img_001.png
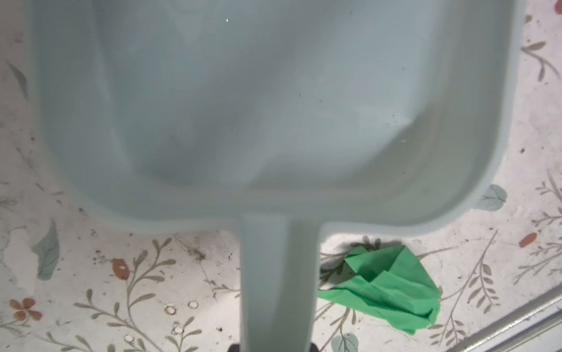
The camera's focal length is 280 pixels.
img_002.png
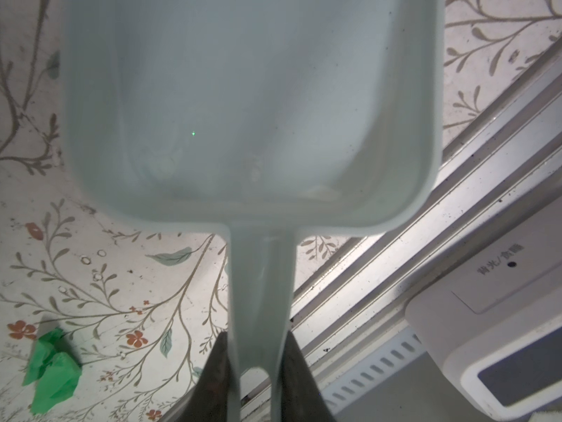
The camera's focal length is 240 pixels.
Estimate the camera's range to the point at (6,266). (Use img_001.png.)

About 119 mm.

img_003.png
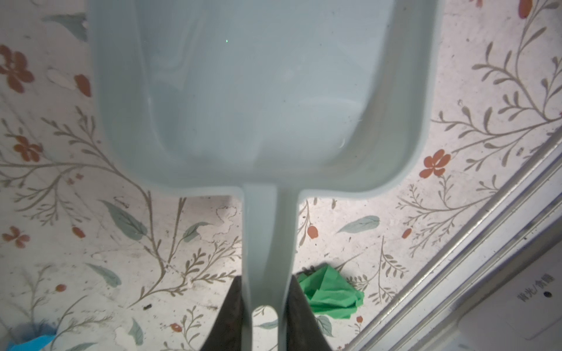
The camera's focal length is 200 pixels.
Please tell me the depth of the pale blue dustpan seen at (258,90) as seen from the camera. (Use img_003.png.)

Looks like 95 mm.

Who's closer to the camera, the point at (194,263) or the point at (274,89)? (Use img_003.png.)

It's the point at (274,89).

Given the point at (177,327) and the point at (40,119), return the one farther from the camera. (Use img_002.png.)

The more distant is the point at (177,327).

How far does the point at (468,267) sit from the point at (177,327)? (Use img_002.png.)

Somewhere around 206 mm.

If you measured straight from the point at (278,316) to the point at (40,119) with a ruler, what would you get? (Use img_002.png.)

Somewhere around 139 mm.

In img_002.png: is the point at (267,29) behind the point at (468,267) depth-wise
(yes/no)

No.

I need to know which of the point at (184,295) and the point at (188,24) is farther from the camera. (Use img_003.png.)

The point at (184,295) sits farther back.

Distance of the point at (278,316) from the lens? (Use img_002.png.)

Its depth is about 77 mm.

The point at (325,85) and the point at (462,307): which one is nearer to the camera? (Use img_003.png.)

The point at (325,85).

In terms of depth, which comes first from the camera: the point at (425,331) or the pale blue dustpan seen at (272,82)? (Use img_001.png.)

I'd say the pale blue dustpan seen at (272,82).

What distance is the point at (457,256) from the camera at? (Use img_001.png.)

About 134 mm from the camera.

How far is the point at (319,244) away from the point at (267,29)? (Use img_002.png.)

Looks like 114 mm.

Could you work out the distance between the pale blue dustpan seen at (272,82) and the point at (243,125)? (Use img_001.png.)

roughly 17 mm

